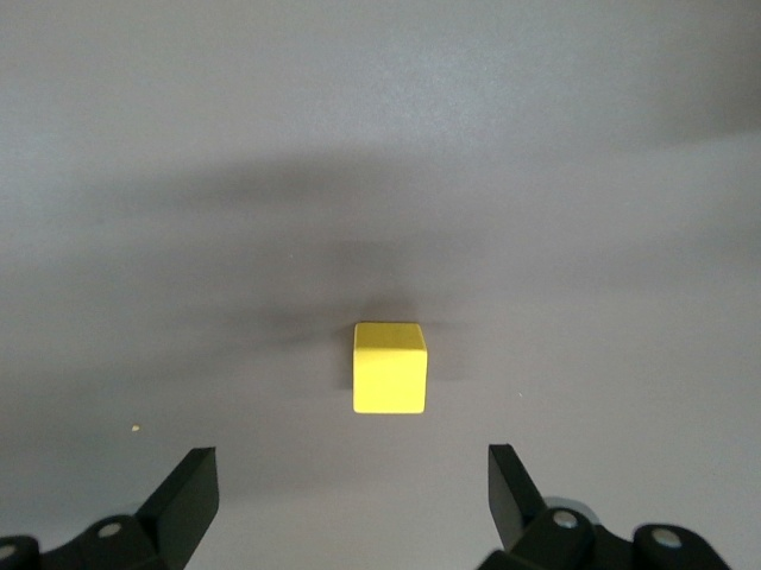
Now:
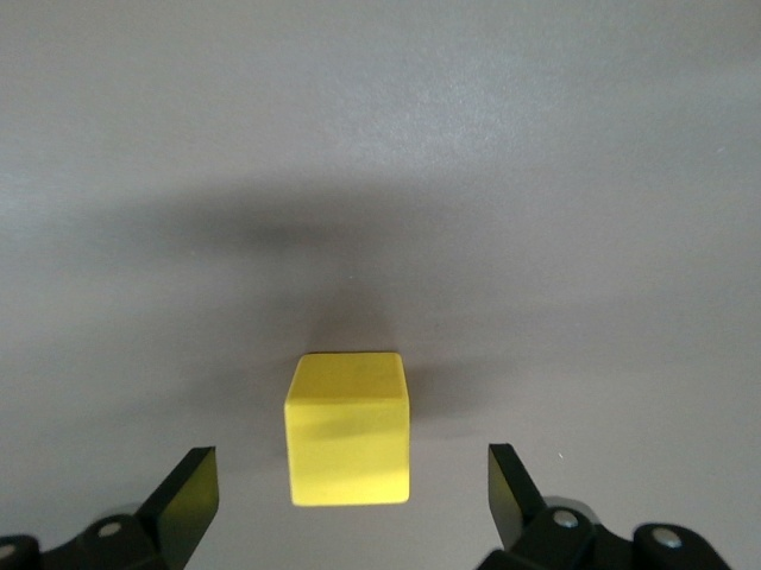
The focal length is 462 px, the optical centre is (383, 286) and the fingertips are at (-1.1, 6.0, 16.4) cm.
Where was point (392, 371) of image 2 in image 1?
[416, 334]
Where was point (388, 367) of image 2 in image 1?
[413, 332]
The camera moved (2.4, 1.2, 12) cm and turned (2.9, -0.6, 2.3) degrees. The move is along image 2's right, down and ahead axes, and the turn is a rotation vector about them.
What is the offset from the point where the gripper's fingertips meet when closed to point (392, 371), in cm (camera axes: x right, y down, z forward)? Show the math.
Same point in image 1: (416, 334)
Lens distortion: small
Corrected for the turn = (416, 334) rotated by (-2.9, 0.6, -2.3) degrees = (423, 356)
Parallax in x = 423 - 392 = 31 px
Pixels from centre = 423 - 383 = 40 px
Depth = (focal length × move right - pixels from centre × move ahead) / parallax = (462 × 2.4 - 40 × 12) / 31 = (1108.8 - 480) / 31 = 628.8 / 31 = 20.3 cm
Right of the camera = (x - centre x) × depth / focal length = (392 - 383) × 20.3 / 462 = 0.4 cm
Down from the camera = (y - centre y) × depth / focal length = (371 - 286) × 20.3 / 462 = 3.7 cm
Offset = (right, down, depth) - fingertips = (0.4, 3.7, 20.3) - (-1.1, 6.0, 16.4) = (1.5, -2.3, 3.9) cm
Between the fingers? no
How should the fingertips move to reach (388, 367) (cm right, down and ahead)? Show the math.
Same point in image 1: (413, 332)
Lens distortion: small
Corrected for the turn = (413, 332) rotated by (-2.9, 0.6, -2.3) degrees = (420, 354)
Parallax in x = 420 - 388 = 32 px
Pixels from centre = 420 - 383 = 37 px
Depth = (focal length × move right - pixels from centre × move ahead) / parallax = (462 × 2.4 - 37 × 12) / 32 = (1108.8 - 444) / 32 = 664.8 / 32 = 20.8 cm
Right of the camera = (x - centre x) × depth / focal length = (388 - 383) × 20.8 / 462 = 0.2 cm
Down from the camera = (y - centre y) × depth / focal length = (367 - 286) × 20.8 / 462 = 3.6 cm
Offset = (right, down, depth) - fingertips = (0.2, 3.6, 20.8) - (-1.1, 6.0, 16.4) = (1.3, -2.4, 4.4) cm
Between the fingers? no
